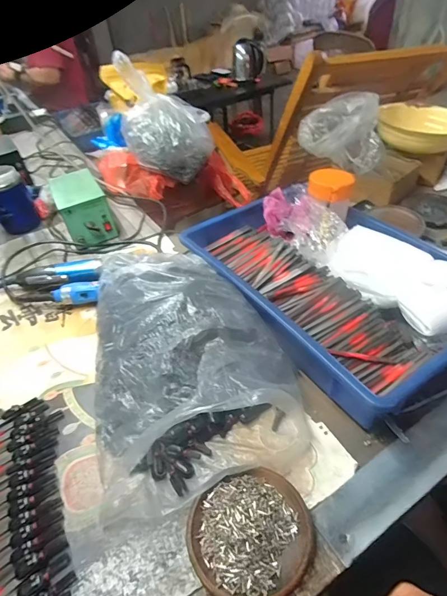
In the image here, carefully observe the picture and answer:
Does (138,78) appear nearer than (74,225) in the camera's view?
No

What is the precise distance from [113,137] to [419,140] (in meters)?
0.758

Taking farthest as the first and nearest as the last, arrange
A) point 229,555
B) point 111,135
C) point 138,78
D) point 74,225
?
point 111,135, point 138,78, point 74,225, point 229,555

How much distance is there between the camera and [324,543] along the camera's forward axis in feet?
1.138

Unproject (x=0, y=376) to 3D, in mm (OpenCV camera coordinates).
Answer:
(-319, 113, 526)

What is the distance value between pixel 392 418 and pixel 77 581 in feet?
1.194

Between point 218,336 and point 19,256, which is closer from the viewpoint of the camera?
point 218,336

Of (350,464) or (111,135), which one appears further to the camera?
(111,135)

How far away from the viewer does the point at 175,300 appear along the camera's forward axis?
48.5cm

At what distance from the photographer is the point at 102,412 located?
1.451ft

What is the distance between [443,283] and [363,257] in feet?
0.354

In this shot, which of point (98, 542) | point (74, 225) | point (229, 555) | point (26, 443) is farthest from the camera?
point (74, 225)

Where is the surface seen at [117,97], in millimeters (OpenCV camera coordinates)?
(-317, -599, 1097)

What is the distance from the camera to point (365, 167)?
0.724 metres

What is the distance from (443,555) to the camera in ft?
2.614

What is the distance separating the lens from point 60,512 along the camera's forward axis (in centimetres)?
38.1

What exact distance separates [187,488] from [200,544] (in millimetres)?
60

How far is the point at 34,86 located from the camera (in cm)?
187.0

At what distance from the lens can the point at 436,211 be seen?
2.435 feet

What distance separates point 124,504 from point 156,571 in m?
0.071

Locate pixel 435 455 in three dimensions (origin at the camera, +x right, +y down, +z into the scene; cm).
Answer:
(22.5, 16.7, 38.9)

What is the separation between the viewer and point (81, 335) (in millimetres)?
570

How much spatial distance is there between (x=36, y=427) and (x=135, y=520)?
0.170 metres
